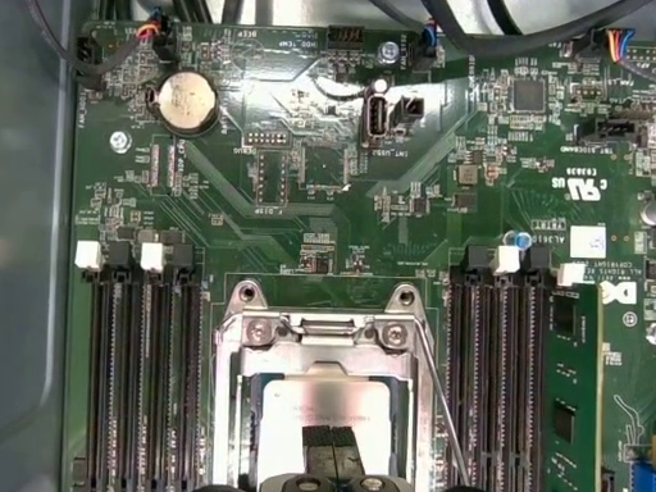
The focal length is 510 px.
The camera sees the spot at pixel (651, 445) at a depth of 18.9 centimeters.
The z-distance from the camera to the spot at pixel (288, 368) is 17.1 centimeters.
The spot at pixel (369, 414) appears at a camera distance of 17.2 centimeters.
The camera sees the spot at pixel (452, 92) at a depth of 18.5 centimeters.
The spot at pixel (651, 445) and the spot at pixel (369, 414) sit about 10.5 centimeters from each other.
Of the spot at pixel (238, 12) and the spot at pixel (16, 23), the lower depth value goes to the spot at pixel (16, 23).
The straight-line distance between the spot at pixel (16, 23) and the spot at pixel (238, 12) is 8.3 centimeters.
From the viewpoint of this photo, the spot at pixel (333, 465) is 12.7 centimeters away.
